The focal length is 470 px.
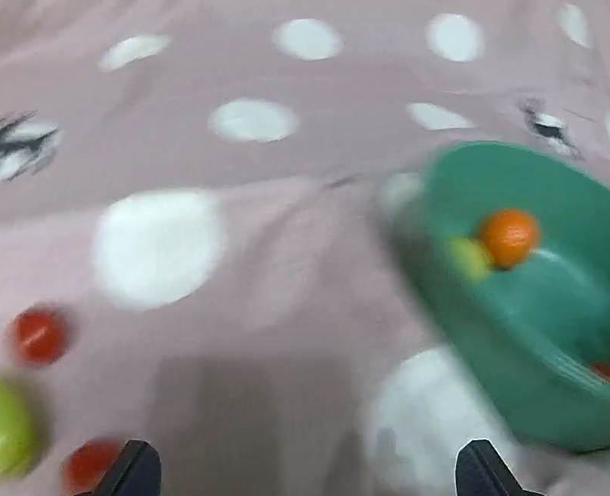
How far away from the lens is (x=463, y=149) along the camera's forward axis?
275 mm

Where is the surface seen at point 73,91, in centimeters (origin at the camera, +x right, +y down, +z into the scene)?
(-21.6, -15.5, 39.2)

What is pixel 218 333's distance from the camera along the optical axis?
23.3 cm

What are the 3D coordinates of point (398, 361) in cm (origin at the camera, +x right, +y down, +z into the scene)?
(4.3, 5.2, 21.0)

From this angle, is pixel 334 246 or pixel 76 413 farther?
pixel 334 246

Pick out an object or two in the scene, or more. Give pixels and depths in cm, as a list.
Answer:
- spotted cloth [239, 51]: 48.1 cm

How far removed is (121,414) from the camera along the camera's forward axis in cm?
19.1

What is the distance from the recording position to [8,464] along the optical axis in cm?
14.1

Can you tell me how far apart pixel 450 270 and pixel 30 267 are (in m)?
0.212

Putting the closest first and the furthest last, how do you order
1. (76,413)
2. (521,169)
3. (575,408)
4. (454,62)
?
(575,408) → (76,413) → (521,169) → (454,62)

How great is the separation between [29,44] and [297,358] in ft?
1.559

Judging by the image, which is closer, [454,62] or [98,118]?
[98,118]

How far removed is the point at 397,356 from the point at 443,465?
0.182 feet

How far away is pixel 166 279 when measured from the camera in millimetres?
250

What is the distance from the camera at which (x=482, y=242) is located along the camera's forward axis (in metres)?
0.305

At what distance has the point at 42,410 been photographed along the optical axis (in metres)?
0.183

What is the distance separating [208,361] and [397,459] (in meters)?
0.100

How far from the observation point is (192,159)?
33.8 cm
